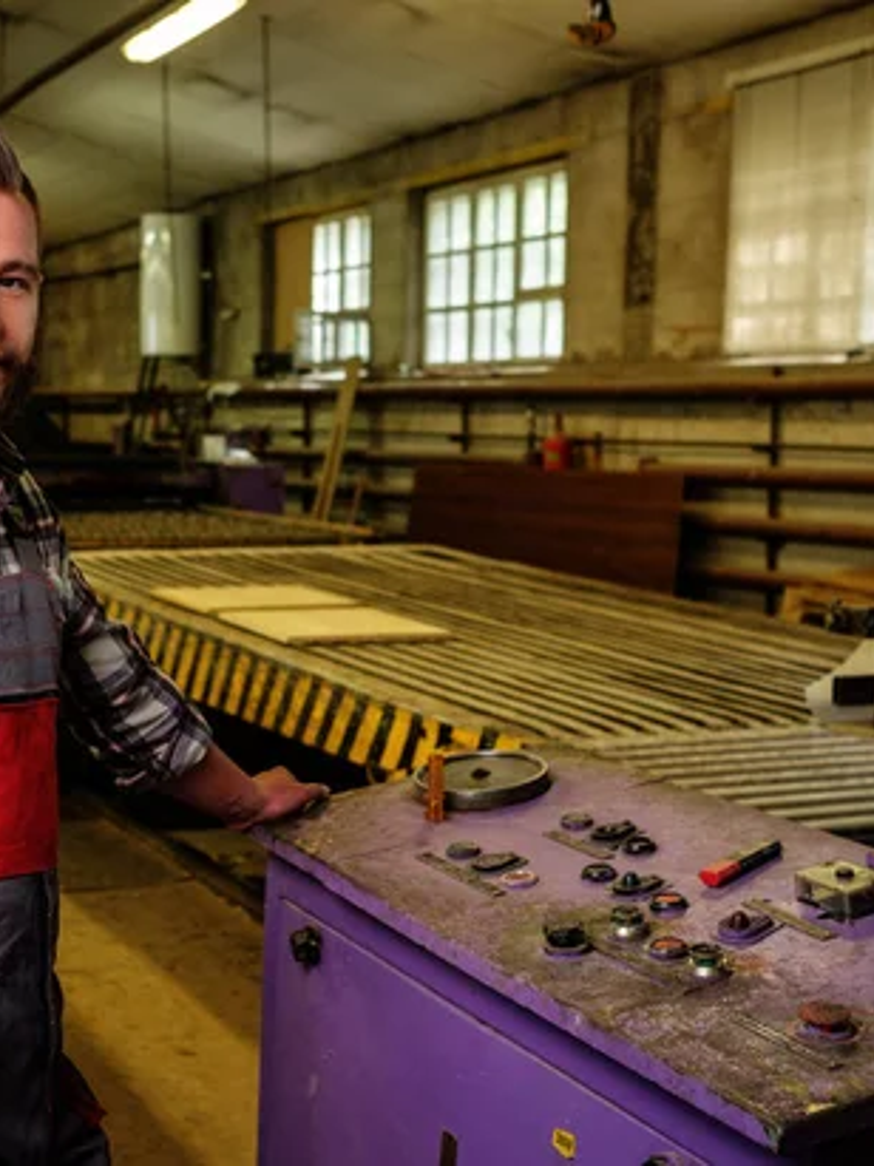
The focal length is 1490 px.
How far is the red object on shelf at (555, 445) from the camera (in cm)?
860.9
